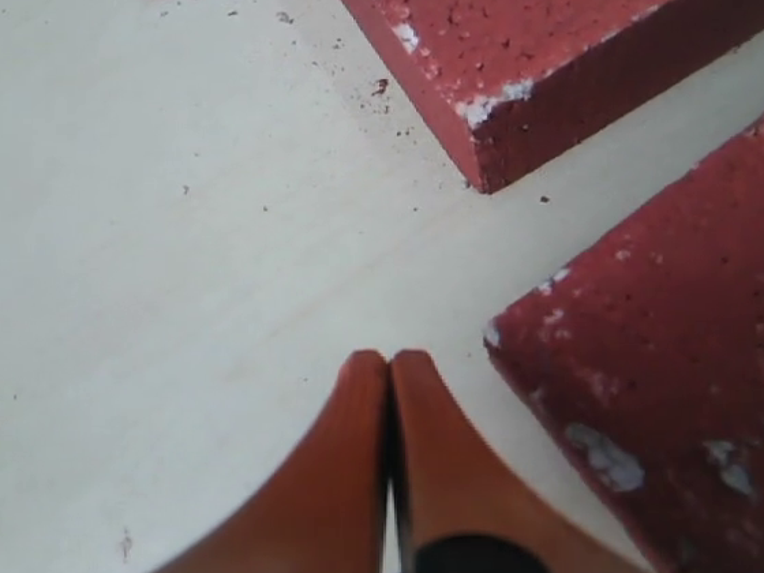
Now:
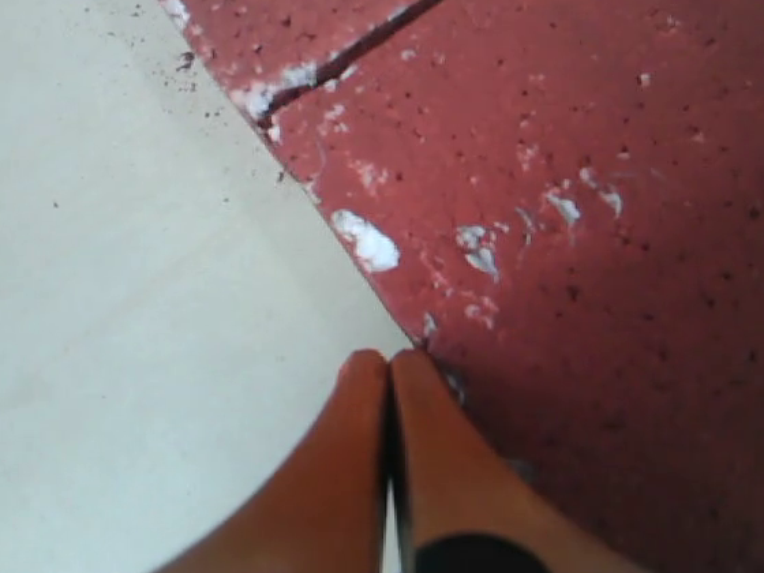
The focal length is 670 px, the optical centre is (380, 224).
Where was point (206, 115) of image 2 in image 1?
[398, 134]
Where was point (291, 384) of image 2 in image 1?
[476, 380]
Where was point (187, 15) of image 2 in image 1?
[416, 39]
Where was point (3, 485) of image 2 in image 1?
[214, 453]
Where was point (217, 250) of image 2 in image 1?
[407, 254]
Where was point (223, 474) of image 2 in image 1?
hidden
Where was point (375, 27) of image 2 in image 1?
[590, 48]
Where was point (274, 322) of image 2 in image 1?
[460, 322]
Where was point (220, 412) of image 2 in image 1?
hidden
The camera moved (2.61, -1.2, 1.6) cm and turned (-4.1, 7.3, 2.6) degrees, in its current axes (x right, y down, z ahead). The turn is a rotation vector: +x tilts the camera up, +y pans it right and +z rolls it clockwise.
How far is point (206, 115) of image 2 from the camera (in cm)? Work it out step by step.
Same point in image 1: (398, 134)
Lens distortion: small
Corrected for the turn = (398, 134) rotated by (4.1, -7.3, -2.6) degrees = (307, 85)
Disparity in x = 307 - 206 = 101 px
Pixels from centre = 307 - 380 = -73 px
Depth = (focal length * move right - pixels from centre * move ahead) / disparity = (670 * 2.61 - (-73) * 1.6) / 101 = (1748.7 - (-116.8)) / 101 = 1865.5 / 101 = 18.5 cm
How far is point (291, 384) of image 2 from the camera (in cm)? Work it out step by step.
Same point in image 1: (476, 380)
Lens distortion: small
Corrected for the turn = (476, 380) rotated by (4.1, -7.3, -2.6) degrees = (395, 326)
Disparity in x = 395 - 291 = 104 px
Pixels from centre = 395 - 380 = 15 px
Depth = (focal length * move right - pixels from centre * move ahead) / disparity = (670 * 2.61 - 15 * 1.6) / 104 = (1748.7 - 24) / 104 = 1724.7 / 104 = 16.6 cm
